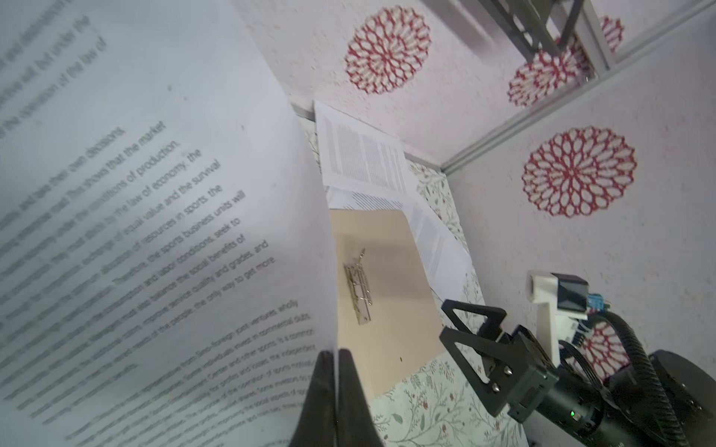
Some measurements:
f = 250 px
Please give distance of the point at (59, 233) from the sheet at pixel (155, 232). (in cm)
3.6

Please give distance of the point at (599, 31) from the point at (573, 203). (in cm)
33.9

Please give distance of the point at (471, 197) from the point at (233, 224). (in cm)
87.2

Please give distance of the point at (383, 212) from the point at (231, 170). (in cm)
50.9

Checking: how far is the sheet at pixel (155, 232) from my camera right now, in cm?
10.1

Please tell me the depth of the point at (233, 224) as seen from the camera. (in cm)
10.1

